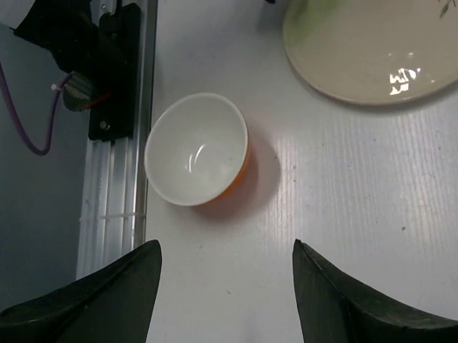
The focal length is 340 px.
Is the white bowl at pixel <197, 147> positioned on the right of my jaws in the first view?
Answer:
no
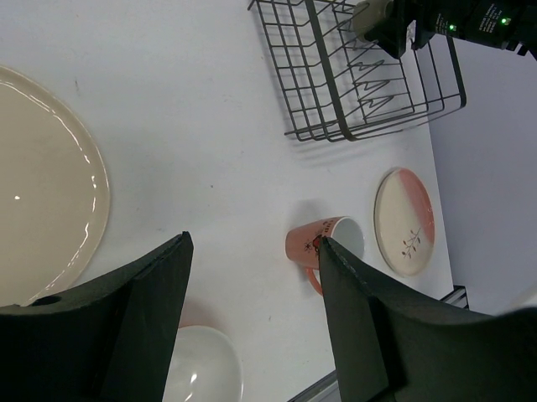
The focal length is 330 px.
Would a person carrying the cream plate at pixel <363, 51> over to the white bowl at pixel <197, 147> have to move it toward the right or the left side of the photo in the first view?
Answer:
left
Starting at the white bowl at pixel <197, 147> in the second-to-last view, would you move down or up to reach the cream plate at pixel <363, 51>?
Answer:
up
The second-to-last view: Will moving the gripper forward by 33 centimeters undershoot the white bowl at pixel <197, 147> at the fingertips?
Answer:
no
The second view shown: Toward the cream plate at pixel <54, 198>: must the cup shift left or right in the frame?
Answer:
left
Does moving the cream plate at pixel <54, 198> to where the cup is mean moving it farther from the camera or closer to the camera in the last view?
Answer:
farther
